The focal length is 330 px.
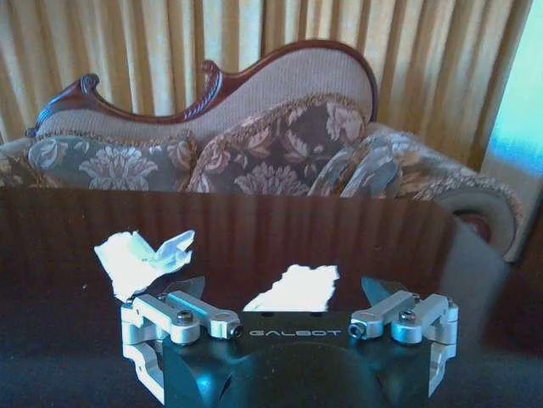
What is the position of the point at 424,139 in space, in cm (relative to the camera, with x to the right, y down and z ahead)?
(105.1, -44.1, 221.7)

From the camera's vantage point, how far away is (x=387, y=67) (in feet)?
6.84

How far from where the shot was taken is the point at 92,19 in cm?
190.2

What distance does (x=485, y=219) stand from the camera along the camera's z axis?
2.926 ft

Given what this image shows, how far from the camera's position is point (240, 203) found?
19.43 inches

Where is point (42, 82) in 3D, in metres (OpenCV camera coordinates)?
(-1.395, -0.765, 2.038)

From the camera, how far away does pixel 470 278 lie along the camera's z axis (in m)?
0.35

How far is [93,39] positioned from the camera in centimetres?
194.5

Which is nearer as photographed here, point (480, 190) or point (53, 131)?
point (480, 190)

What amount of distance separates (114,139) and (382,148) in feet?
3.74

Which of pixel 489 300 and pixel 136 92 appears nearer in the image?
pixel 489 300

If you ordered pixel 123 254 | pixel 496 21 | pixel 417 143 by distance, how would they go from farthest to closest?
pixel 496 21, pixel 417 143, pixel 123 254

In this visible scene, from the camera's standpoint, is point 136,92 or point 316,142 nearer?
point 316,142

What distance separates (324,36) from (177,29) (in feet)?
2.87

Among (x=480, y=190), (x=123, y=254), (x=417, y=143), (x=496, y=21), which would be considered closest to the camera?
(x=123, y=254)

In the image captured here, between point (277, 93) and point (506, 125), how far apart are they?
1.23m

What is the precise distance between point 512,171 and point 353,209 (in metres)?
1.62

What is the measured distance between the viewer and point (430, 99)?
2142 millimetres

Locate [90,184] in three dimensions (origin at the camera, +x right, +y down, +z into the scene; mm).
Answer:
(-742, -90, 1378)

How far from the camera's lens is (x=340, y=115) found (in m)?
1.36

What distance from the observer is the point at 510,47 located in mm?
2019

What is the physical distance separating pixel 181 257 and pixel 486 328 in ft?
0.92

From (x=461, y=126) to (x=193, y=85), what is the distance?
180.4cm
